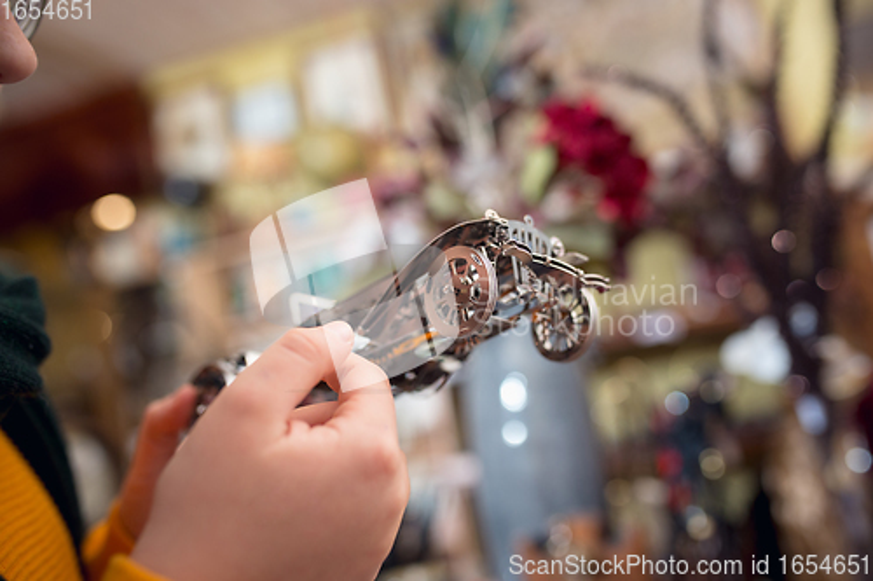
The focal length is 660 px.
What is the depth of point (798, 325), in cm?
52.5
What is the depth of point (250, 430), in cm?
23.9
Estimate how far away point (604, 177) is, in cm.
51.5
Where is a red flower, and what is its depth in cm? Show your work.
Location: (599, 156)
Endpoints: (554, 102), (641, 213)
Span in the image = √((641 − 554)² + (213 − 102)²) = 141 px
True span ≈ 11.0 cm
Depth = focal length × true span ÷ span in the image = 660 × 11.0 ÷ 141 = 51.5 cm
